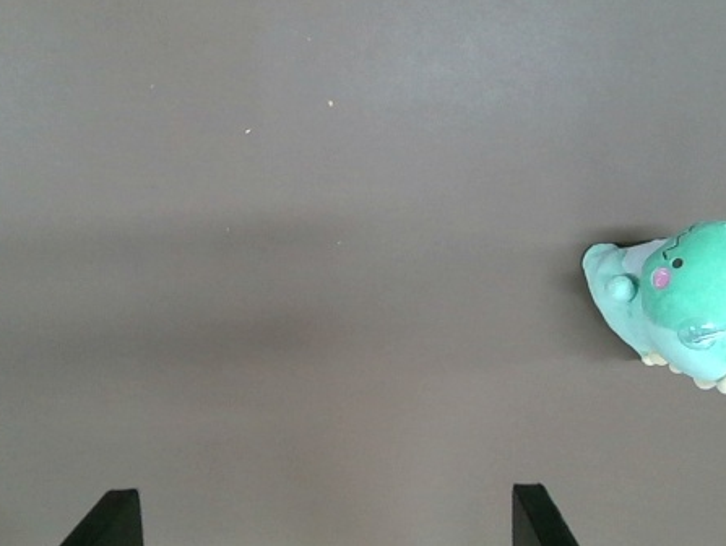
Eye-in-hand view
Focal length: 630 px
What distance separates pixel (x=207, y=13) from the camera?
57.6 centimetres.
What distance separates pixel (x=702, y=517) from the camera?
69.3 centimetres.
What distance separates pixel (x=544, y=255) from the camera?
62.6 centimetres.
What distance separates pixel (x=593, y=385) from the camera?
65.7 centimetres.
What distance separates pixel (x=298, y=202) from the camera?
61.5 centimetres.
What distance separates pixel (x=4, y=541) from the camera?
70.2 centimetres.
